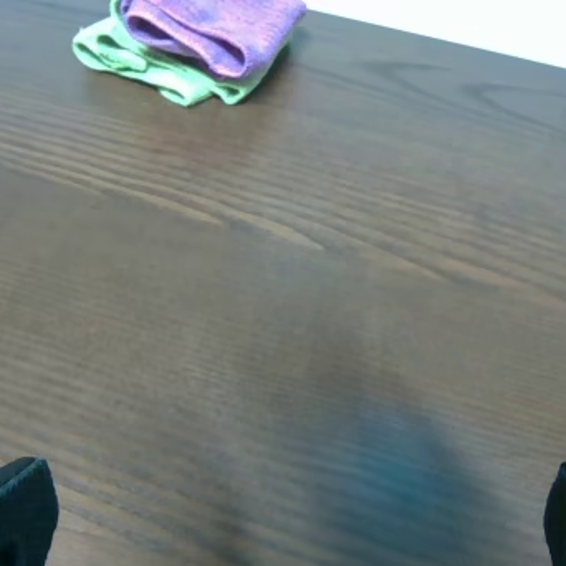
Input: Once the photo is flipped top to bottom, which side of the frame holds the green cloth at (111, 52), left or right?
Output: left
Input: Suppose a sheet of paper hides the photo's right half. Would most of the green cloth at (111, 52) be hidden?
Output: no
